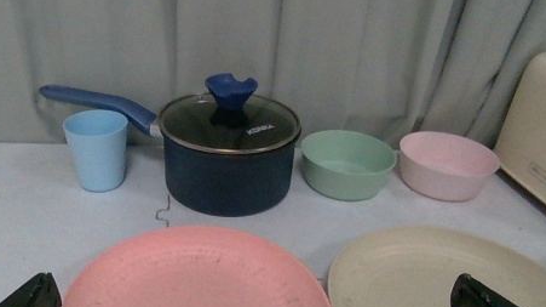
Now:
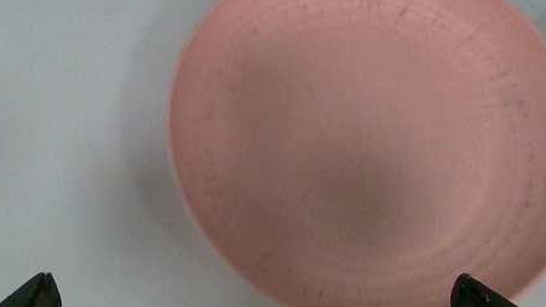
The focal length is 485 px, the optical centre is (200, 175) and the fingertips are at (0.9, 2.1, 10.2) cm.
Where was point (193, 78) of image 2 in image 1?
[77, 304]
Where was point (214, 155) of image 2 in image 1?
out of view
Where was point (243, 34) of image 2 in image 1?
[114, 280]
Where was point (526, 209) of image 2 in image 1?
out of view
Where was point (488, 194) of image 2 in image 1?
out of view
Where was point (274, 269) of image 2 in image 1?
out of view
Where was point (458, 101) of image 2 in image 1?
[259, 304]
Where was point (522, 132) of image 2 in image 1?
out of view
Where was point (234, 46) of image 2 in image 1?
[107, 287]
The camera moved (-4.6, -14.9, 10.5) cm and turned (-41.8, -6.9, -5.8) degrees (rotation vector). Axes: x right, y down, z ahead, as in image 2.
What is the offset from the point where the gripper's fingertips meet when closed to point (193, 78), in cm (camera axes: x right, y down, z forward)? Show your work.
Same point in image 1: (77, 304)
Lens distortion: small
Corrected for the turn = (77, 304) rotated by (41.8, 6.9, 5.8) degrees = (138, -81)
Parallax in y = -81 - 78 = -159 px
Pixels from centre = -81 - 175 = -256 px
Depth = (focal length * move down - pixels from centre * move ahead) / parallax = (485 * (-14.9) - (-256) * 10.5) / (-159) = (-7226.5 - (-2688)) / (-159) = -4538.5 / (-159) = 28.5 cm
Right of the camera = (x - centre x) * depth / focal length = (193 - 200) * 28.5 / 485 = -0.4 cm
Down from the camera = (y - centre y) * depth / focal length = (78 - 175) * 28.5 / 485 = -5.7 cm
Offset = (right, down, depth) - fingertips = (-0.4, -5.7, 28.5) - (0.9, 2.1, 10.2) = (-1.3, -7.8, 18.3) cm
Would the fingertips close on that exact spot? no
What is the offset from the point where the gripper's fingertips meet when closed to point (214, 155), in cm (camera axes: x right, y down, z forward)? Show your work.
Same point in image 1: out of view, so can't triangulate
Depth: about 27.8 cm
Right of the camera = (x - centre x) * depth / focal length = (214 - 200) * 27.8 / 485 = 0.8 cm
Down from the camera = (y - centre y) * depth / focal length = (155 - 175) * 27.8 / 485 = -1.1 cm
Offset = (right, down, depth) - fingertips = (0.8, -1.1, 27.8) - (0.9, 2.1, 10.2) = (-0.1, -3.2, 17.6) cm
Would the fingertips close on that exact spot? no
